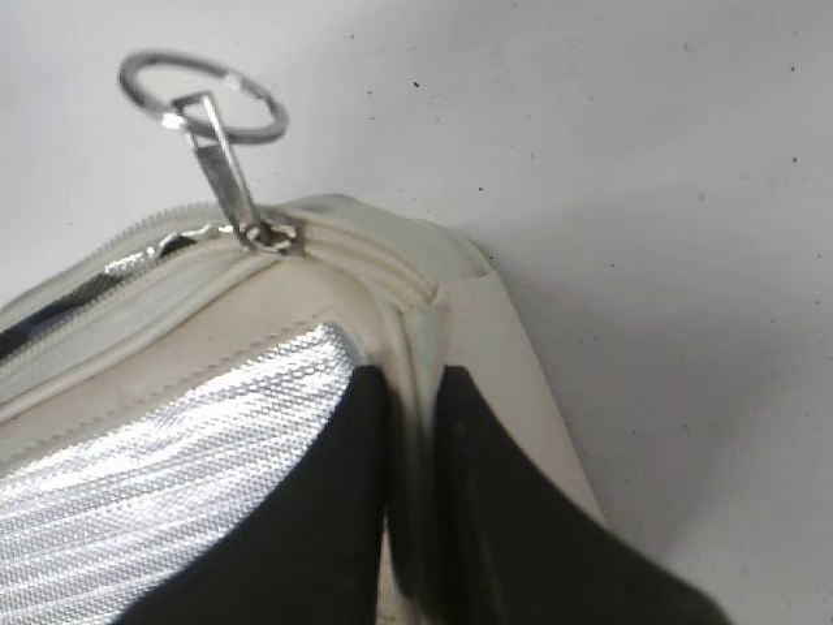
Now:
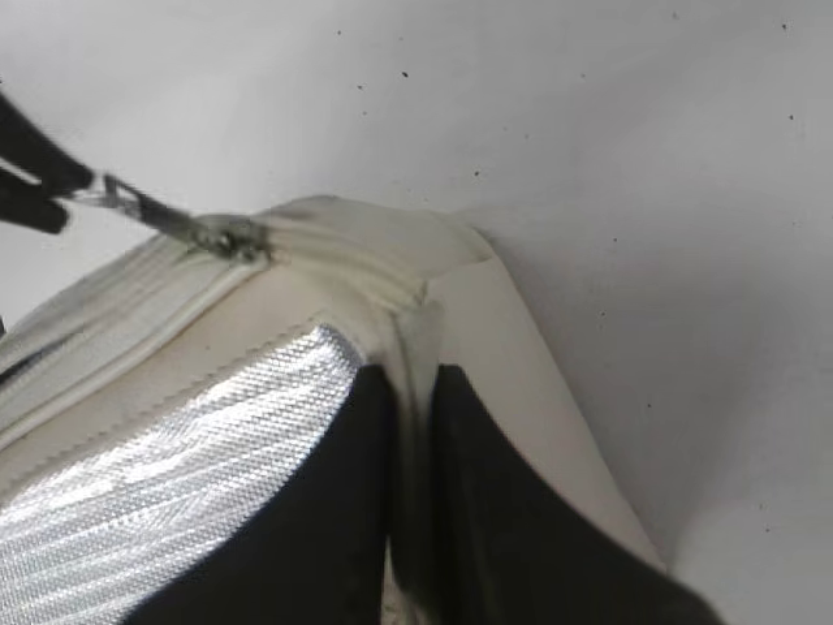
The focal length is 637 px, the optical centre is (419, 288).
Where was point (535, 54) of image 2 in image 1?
[546, 74]
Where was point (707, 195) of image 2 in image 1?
[706, 227]
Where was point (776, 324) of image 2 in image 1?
[765, 359]
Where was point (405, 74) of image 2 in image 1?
[416, 85]
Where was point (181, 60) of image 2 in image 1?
[191, 52]
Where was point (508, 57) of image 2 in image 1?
[519, 76]
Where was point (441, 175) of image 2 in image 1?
[445, 186]
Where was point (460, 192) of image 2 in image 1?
[462, 205]
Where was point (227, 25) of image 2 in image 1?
[240, 21]
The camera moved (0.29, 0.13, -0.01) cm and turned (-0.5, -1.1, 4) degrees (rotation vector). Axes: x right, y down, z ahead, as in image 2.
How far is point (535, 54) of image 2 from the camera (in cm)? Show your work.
In image 1: (546, 74)
Lens distortion: small
Without the rotation = (546, 74) rotated by (0.5, 1.1, -4) degrees = (544, 58)
Disparity in x = 544 - 535 = 9 px, too small to triangulate
Depth by eye ~ 21.1 cm
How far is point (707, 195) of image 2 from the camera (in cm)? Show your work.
In image 1: (706, 227)
Lens distortion: small
Without the rotation = (706, 227) rotated by (0.5, 1.1, -4) degrees = (716, 200)
Disparity in x = 716 - 707 = 9 px, too small to triangulate
Depth by eye ~ 20.3 cm
